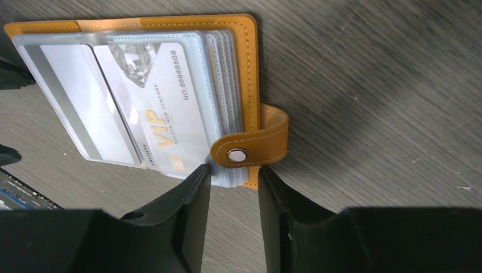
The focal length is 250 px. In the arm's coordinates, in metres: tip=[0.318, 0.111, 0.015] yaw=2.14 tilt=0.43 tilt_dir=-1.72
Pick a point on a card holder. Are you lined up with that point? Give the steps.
Card holder: at (261, 143)
Spot straight below the gripper: (233, 169)
Error right in the picture ≈ 0.020 m
Error up in the picture ≈ 0.036 m
Picture right, in the arm's axes = (cos(yaw), sin(yaw)) = (cos(2.14), sin(2.14)) = (-0.539, 0.842)
Picture up, in the arm's axes = (-sin(yaw), cos(yaw)) = (-0.842, -0.539)
Move = error right · picture right + error up · picture up = 0.020 · (-0.539, 0.842) + 0.036 · (-0.842, -0.539) = (-0.041, -0.003) m
Target = tip + move = (0.318, 0.111) + (-0.041, -0.003) = (0.277, 0.108) m
Distance to move = √((-0.041)² + (-0.003)²) = 0.041 m
Lined up (within 0.02 m)? 0.041 ≥ 0.02, so no
